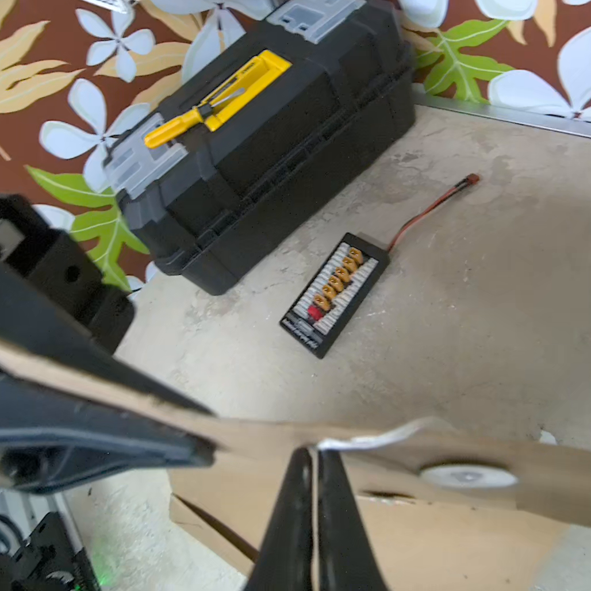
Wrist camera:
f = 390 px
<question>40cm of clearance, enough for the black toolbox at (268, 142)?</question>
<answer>Yes</answer>
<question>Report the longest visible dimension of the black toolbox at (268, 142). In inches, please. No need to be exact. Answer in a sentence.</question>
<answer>The longest visible dimension of the black toolbox at (268, 142) is 15in.</answer>
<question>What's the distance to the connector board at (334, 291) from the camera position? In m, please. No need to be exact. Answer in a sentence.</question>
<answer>The connector board at (334, 291) sits 0.47m from the camera.</answer>
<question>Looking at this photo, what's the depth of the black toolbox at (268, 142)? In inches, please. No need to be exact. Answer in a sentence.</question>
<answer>Along the camera's viewing axis, the black toolbox at (268, 142) is 18in out.</answer>
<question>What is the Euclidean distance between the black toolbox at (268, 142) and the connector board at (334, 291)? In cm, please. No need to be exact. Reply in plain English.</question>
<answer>Straight-line distance, the black toolbox at (268, 142) to the connector board at (334, 291): 18cm.</answer>
